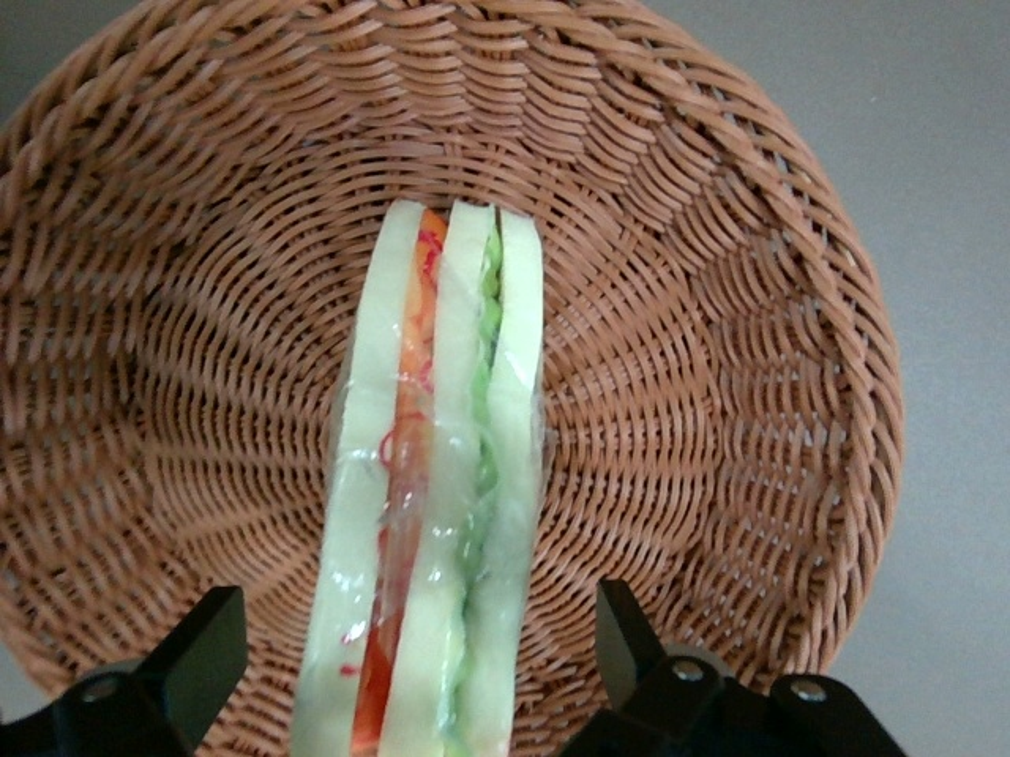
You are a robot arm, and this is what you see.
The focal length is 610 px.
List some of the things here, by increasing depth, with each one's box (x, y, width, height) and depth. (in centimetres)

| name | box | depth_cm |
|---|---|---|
| wrapped sandwich | [292, 200, 251, 557] | 14.0 |
| brown wicker basket | [0, 0, 903, 755] | 20.3 |

